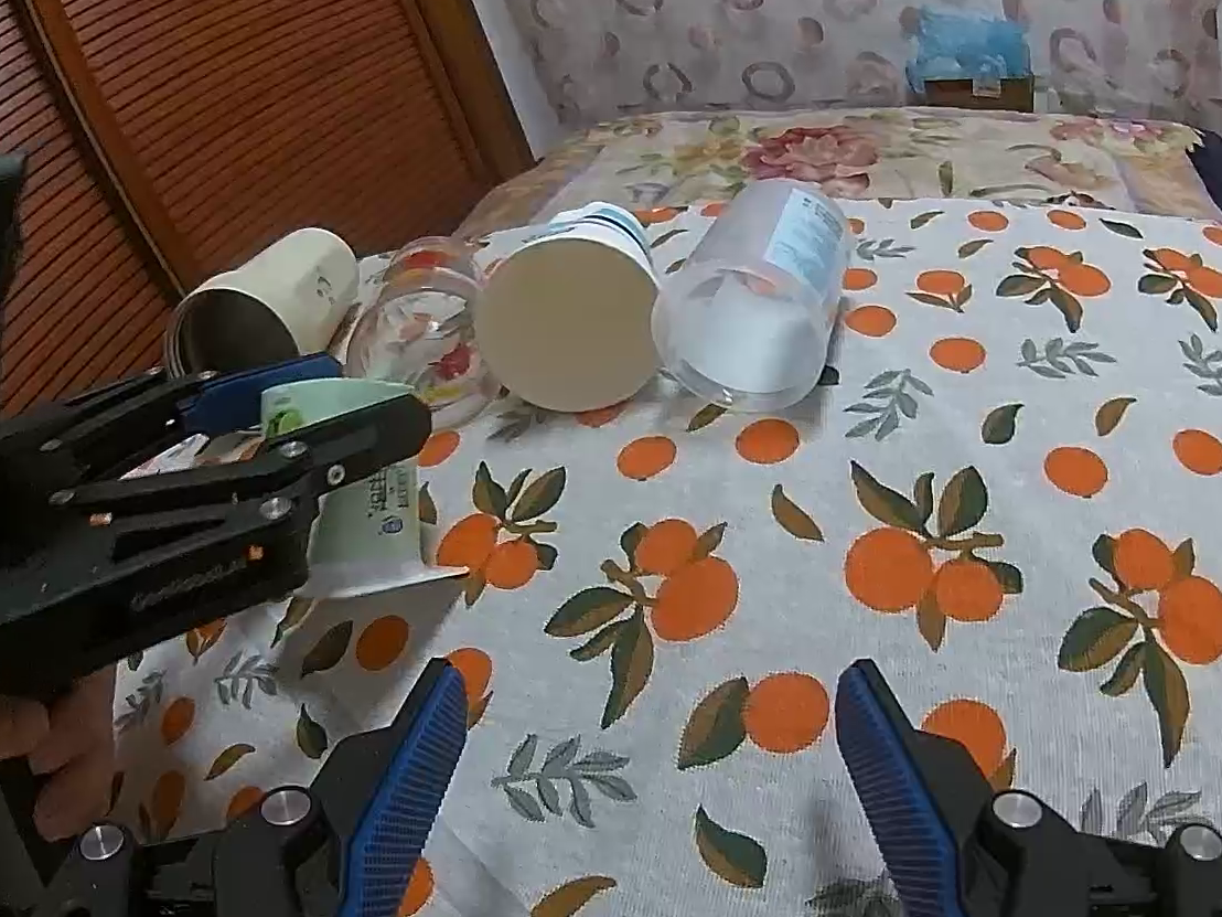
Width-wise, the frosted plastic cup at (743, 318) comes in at 5.3 centimetres.
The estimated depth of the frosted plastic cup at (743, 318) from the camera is 22.5 centimetres.
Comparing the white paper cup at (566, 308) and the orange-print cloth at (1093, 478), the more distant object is the white paper cup.
